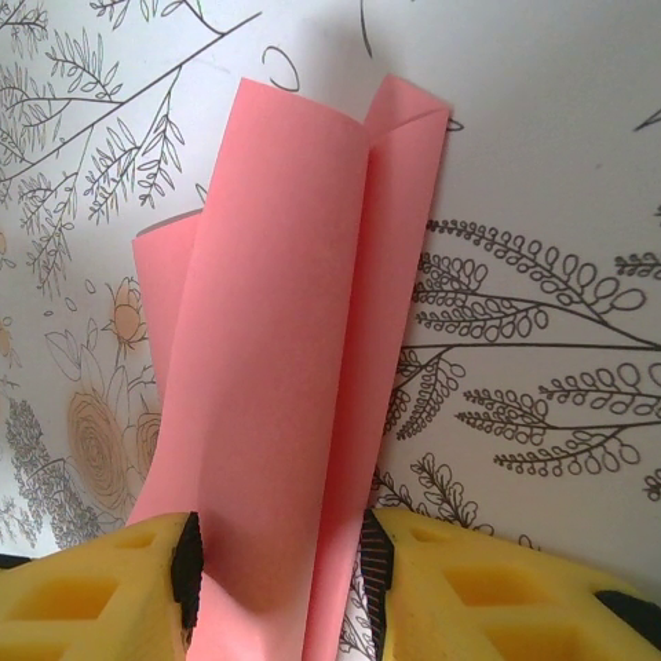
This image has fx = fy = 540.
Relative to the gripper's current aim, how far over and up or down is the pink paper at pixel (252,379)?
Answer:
It needs 0.2 in to the left and 1.0 in up.
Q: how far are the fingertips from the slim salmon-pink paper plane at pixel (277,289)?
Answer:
I estimate 1.7 in.
